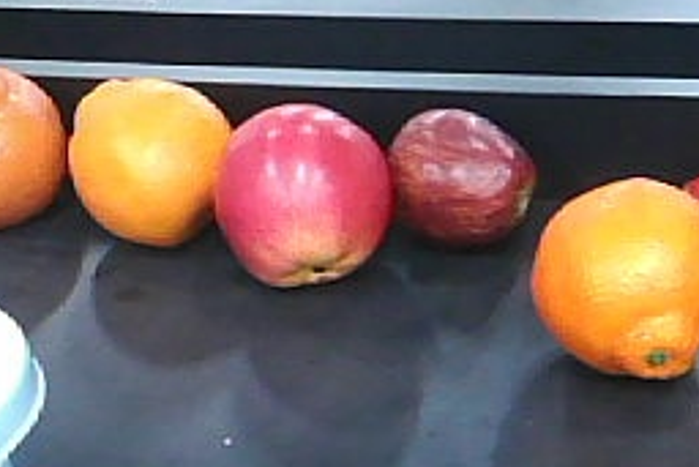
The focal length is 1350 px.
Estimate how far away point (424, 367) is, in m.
0.664
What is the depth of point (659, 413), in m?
0.625
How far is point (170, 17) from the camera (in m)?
0.882
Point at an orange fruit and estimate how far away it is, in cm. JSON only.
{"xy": [634, 260], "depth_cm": 59.6}
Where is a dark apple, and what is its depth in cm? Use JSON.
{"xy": [465, 178], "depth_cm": 70.7}
